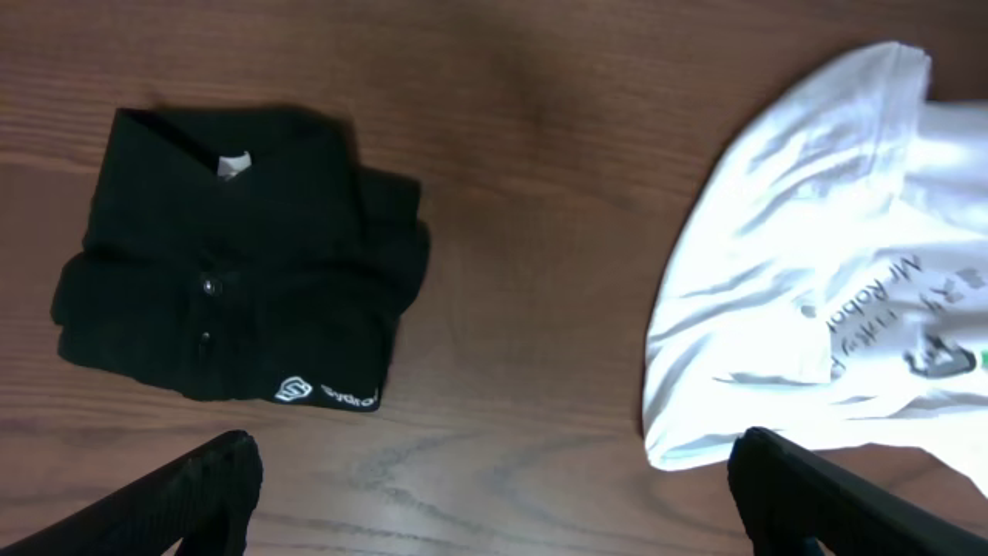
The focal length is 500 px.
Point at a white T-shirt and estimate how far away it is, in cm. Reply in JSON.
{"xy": [818, 263], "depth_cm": 41.7}
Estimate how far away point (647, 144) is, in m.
0.420
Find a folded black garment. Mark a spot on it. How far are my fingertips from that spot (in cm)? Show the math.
Where the fingertips would meet: at (492, 455), depth ~ 9.5 cm
Folded black garment: at (233, 263), depth ~ 33.3 cm
Ahead = object depth - fingertip depth = 33.3 - 9.5 = 23.8 cm
Right of the fingertips ~ -17.5 cm
Down from the fingertips ~ -4.4 cm
Straight-line distance = sqrt(ahead**2 + right**2 + down**2) = sqrt(23.8**2 + (-17.5)**2 + (-4.4)**2) = 29.9 cm
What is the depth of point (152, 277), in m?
0.327
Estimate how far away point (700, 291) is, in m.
0.403
